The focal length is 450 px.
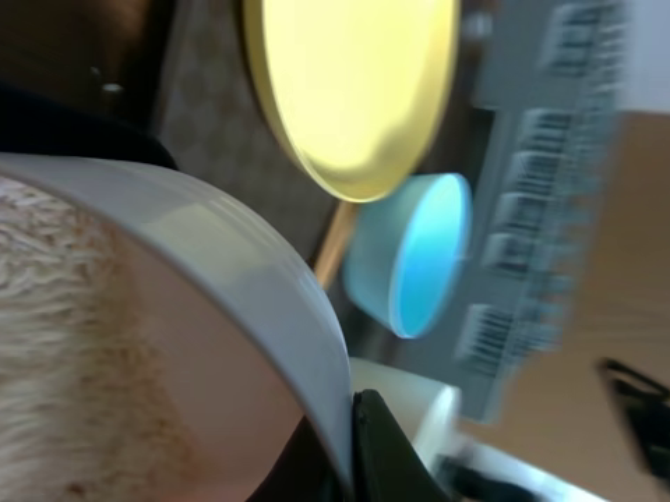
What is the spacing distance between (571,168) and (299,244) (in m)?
0.275

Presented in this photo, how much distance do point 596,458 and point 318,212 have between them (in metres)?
1.010

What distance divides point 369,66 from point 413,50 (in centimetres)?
4.9

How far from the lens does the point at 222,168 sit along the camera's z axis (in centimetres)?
20.1

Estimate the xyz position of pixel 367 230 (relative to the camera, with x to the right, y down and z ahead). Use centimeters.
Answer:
(2.1, -1.3, 28.9)

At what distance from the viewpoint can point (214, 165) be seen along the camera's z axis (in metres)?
0.197

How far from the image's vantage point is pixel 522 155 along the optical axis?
16.34 inches

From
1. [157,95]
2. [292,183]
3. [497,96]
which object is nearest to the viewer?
[157,95]

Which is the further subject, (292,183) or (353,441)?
(292,183)

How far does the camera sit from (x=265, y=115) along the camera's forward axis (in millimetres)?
210

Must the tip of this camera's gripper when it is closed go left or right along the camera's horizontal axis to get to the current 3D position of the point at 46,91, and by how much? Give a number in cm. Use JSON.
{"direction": "left", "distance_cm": 8.8}

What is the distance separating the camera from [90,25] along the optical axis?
0.143 metres

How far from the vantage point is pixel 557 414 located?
39.35 inches

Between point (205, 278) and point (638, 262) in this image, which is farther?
point (638, 262)

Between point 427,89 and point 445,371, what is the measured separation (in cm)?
26.7

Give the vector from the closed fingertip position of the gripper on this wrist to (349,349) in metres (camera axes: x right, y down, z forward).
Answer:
(0.011, 0.043, 0.261)

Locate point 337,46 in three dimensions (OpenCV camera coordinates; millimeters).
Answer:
(1, -108, 238)

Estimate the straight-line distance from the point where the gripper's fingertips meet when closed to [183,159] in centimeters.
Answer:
12.9

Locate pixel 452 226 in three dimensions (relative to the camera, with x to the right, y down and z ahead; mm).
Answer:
(93, -19, 357)

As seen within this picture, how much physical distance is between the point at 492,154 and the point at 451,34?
15.4cm

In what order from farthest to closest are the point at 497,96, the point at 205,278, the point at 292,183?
the point at 497,96, the point at 292,183, the point at 205,278

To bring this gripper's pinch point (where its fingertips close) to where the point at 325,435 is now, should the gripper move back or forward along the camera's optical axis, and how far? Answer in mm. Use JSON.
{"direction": "back", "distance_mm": 28}

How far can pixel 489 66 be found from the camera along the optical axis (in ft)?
1.409

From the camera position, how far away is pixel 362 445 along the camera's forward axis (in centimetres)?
6.9

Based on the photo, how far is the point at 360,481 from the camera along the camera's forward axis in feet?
0.211

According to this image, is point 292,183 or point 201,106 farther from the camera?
point 292,183

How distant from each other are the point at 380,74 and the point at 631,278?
929 millimetres
